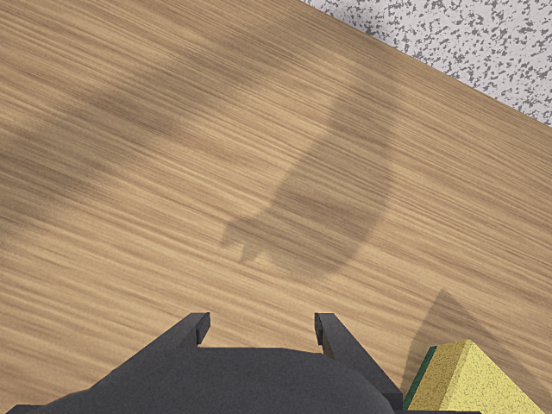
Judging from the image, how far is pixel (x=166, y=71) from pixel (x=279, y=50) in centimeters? 16.1cm.
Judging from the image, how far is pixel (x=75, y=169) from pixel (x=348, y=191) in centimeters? 21.0cm.
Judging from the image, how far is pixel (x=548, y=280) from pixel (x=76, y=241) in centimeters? 40.2cm.
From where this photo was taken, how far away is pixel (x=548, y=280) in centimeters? 27.3cm.
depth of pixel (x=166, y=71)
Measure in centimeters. 26.6cm.
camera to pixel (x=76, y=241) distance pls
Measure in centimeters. 15.8cm.
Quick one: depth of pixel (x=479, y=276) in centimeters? 24.6cm.
